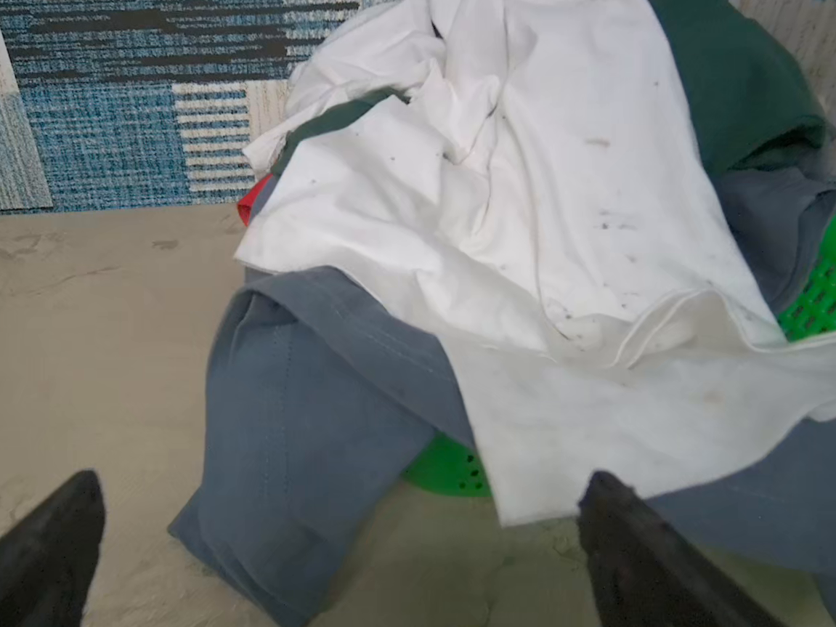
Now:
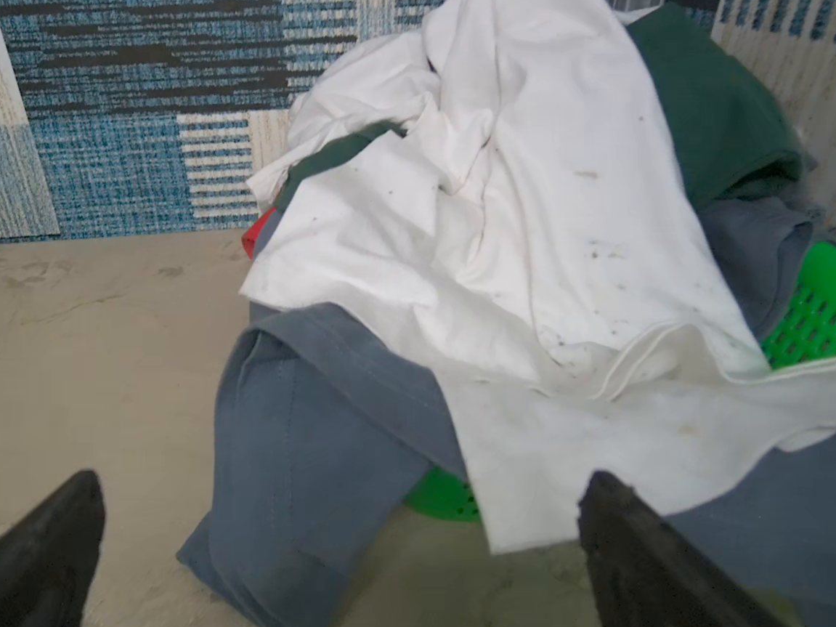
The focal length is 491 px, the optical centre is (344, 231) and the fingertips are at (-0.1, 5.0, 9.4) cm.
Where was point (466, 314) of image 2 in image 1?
[471, 283]
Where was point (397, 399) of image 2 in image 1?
[400, 365]
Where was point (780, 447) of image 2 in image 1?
[813, 416]
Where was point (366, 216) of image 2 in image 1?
[367, 179]
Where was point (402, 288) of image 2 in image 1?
[405, 253]
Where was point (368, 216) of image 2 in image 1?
[369, 179]
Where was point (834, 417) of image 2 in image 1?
out of view
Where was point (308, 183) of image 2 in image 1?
[306, 144]
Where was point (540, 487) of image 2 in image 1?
[552, 457]
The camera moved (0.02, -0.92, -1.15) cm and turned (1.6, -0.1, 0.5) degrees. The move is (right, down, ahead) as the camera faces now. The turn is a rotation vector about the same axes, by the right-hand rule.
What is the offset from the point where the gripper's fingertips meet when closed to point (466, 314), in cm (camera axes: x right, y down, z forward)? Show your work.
Match in image 1: (471, 283)
Lens distortion: small, but non-square pixels can throw off triangulation
Estimated depth ~ 22.5 cm
Right of the camera ~ 5.6 cm
Down from the camera ~ 3.6 cm
Offset = (right, down, depth) - fingertips = (5.6, 3.6, 22.5) - (-0.1, 5.0, 9.4) = (5.7, -1.4, 13.1) cm
Is that point where the fingertips would close? no
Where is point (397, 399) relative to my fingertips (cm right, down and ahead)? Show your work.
Match in image 1: (400, 365)
Lens distortion: small, but non-square pixels can throw off triangulation
Estimated depth ~ 15.7 cm
Right of the camera ~ 1.7 cm
Down from the camera ~ 5.0 cm
Offset = (right, down, depth) - fingertips = (1.7, 5.0, 15.7) - (-0.1, 5.0, 9.4) = (1.8, 0.0, 6.3) cm
Is that point where the fingertips would close? no
